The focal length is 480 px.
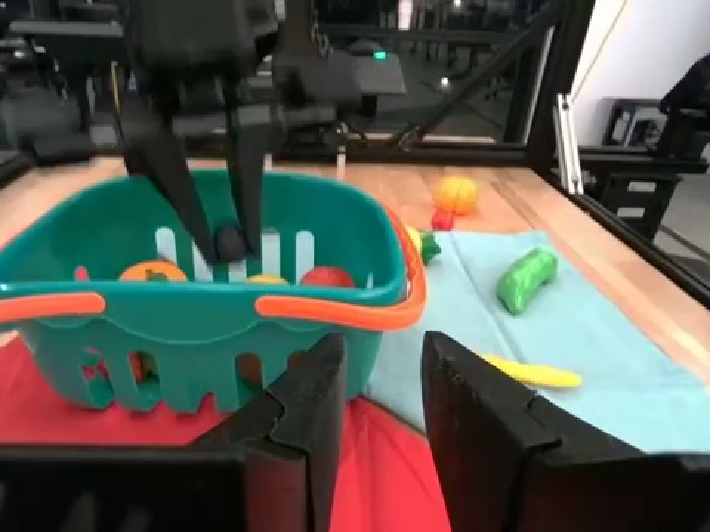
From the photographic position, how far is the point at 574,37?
0.673 meters

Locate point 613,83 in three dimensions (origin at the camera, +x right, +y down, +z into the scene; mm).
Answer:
(1885, -1336, 3545)

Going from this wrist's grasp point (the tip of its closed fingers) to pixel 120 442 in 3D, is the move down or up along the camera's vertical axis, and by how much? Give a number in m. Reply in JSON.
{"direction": "down", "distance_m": 0.079}

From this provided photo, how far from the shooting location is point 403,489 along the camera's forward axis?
242mm

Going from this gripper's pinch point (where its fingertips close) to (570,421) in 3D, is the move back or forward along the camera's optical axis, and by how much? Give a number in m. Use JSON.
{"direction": "back", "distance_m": 0.044}

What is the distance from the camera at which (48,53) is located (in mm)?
995

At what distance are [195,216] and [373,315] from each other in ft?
0.378

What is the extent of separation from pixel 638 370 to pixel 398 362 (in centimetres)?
17.0

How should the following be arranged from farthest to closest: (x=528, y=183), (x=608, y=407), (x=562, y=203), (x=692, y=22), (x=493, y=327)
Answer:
(x=692, y=22) > (x=528, y=183) > (x=562, y=203) > (x=493, y=327) > (x=608, y=407)

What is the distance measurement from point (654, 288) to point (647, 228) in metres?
0.453

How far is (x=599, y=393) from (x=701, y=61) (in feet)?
2.223

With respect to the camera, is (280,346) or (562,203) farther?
(562,203)

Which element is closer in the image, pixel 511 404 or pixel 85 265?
pixel 511 404

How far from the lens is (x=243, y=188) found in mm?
269

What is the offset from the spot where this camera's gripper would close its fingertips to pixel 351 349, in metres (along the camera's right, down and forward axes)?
(-0.009, 0.023, 0.140)

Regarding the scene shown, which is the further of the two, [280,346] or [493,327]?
[493,327]

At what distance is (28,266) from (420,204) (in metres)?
0.438

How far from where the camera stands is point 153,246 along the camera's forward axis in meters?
0.360

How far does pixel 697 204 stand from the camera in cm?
374.4

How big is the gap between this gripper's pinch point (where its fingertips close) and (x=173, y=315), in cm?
14.1

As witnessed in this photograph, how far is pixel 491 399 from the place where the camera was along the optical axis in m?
0.072

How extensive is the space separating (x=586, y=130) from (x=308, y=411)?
4188 mm

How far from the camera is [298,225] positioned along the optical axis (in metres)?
0.367

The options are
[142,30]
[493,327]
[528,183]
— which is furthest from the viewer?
[528,183]

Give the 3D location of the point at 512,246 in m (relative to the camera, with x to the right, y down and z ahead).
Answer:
(0.163, -0.021, 0.502)

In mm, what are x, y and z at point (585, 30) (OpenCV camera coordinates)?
(318, -327, 671)

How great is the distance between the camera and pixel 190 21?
0.211 meters
